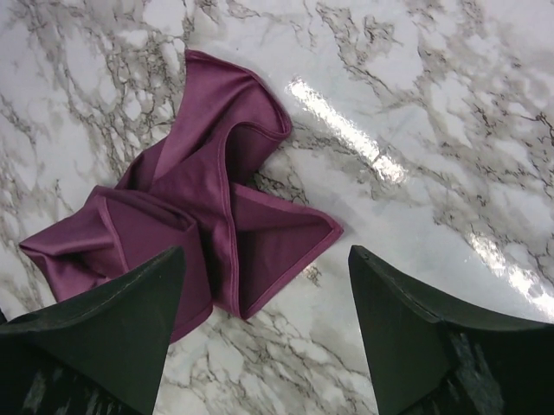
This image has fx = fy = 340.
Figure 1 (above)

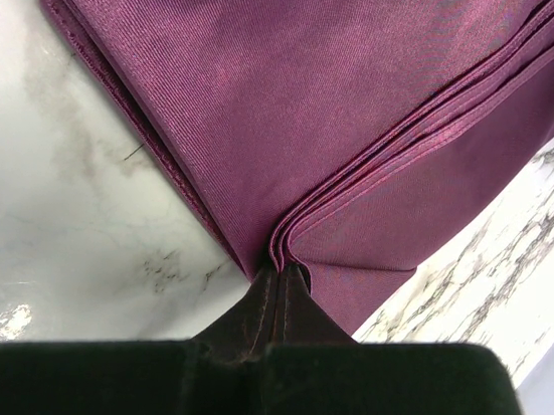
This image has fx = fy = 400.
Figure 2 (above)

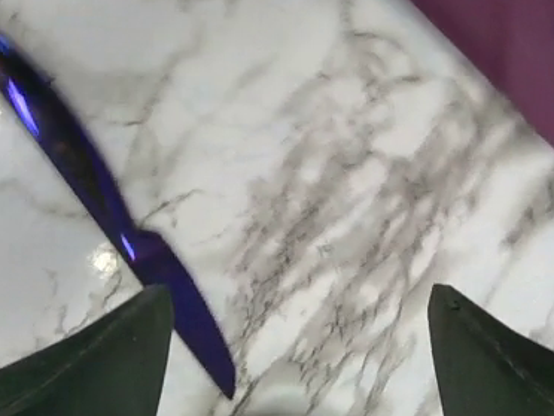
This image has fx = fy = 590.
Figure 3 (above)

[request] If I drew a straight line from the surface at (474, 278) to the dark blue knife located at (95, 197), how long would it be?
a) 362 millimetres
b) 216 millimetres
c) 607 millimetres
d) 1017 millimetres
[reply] b) 216 millimetres
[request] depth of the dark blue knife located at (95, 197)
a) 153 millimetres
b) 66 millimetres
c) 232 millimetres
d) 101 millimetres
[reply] c) 232 millimetres
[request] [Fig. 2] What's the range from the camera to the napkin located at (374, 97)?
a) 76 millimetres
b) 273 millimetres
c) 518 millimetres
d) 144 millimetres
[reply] d) 144 millimetres
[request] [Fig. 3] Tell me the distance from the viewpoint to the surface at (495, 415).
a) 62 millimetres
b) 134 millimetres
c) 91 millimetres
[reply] c) 91 millimetres
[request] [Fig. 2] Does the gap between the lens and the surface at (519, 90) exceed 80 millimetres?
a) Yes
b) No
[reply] a) Yes
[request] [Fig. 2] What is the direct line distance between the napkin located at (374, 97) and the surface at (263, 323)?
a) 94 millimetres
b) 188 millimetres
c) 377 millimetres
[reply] a) 94 millimetres
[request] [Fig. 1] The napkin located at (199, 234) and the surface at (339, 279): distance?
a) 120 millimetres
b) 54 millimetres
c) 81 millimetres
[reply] a) 120 millimetres
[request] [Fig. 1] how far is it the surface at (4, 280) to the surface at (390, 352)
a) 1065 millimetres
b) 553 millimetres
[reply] b) 553 millimetres
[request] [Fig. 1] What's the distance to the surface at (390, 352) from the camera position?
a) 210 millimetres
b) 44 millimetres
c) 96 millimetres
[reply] c) 96 millimetres
